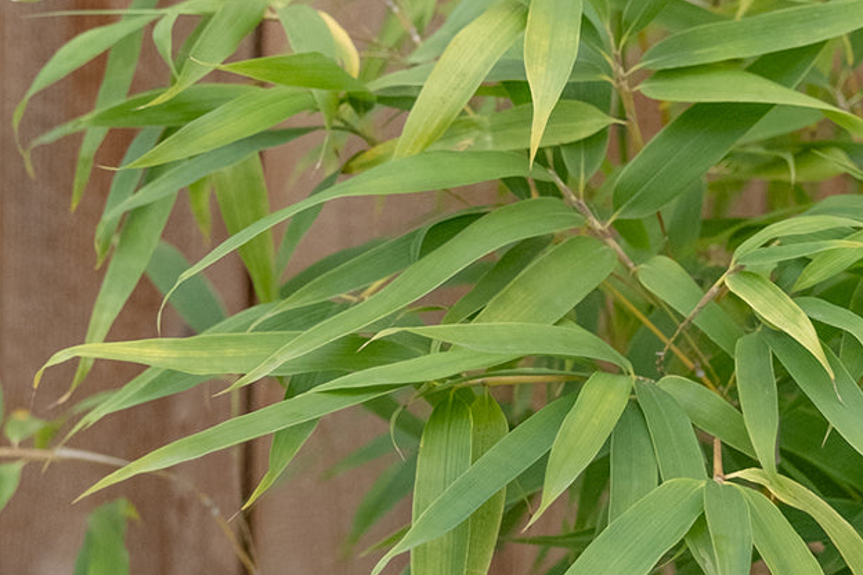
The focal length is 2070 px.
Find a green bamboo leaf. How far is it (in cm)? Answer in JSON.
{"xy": [292, 411], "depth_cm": 47.3}
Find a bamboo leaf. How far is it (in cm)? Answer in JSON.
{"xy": [454, 548], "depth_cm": 47.4}
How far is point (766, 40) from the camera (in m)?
0.513
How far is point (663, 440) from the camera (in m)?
0.478
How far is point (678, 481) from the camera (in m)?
0.464
